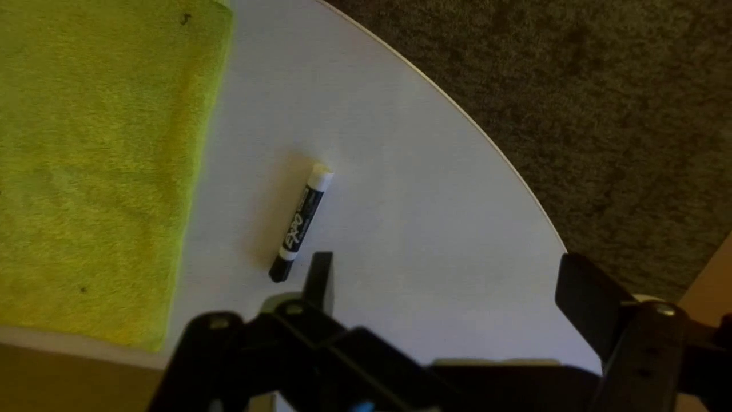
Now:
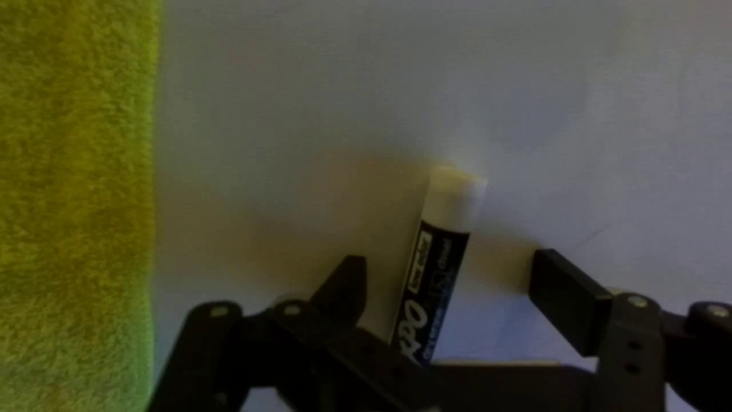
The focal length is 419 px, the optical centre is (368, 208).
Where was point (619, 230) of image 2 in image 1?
[391, 203]
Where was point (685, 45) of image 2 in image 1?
[420, 136]
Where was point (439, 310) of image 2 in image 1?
[308, 219]
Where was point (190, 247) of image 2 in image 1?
[213, 176]
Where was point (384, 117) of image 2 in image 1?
[299, 141]
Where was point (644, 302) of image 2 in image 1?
on the gripper
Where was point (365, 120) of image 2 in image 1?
[291, 141]
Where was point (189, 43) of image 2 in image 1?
[228, 101]
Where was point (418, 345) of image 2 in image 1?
[298, 232]
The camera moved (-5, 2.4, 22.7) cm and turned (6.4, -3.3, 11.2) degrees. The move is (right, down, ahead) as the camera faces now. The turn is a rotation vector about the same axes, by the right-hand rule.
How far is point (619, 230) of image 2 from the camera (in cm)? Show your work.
Same point in image 1: (391, 203)
Lens distortion: small
Corrected for the turn = (391, 203) rotated by (-6.4, 3.3, -11.2) degrees = (418, 243)
Disparity in x = 418 − 619 = -201 px
Pixels from centre = 418 − 368 = 50 px
Depth = (focal length × move right − pixels from centre × move ahead) / disparity = (419 × (-5) − 50 × 22.7) / (-201) = (-2095 − 1135) / (-201) = -3230 / (-201) = 16.1 cm
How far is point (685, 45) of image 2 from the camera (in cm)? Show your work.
Same point in image 1: (420, 136)
Lens distortion: small
Corrected for the turn = (420, 136) rotated by (-6.4, 3.3, -11.2) degrees = (433, 172)
Disparity in x = 433 − 685 = -252 px
Pixels from centre = 433 − 368 = 65 px
Depth = (focal length × move right − pixels from centre × move ahead) / disparity = (419 × (-5) − 65 × 22.7) / (-252) = (-2095 − 1475.5) / (-252) = -3570.5 / (-252) = 14.2 cm
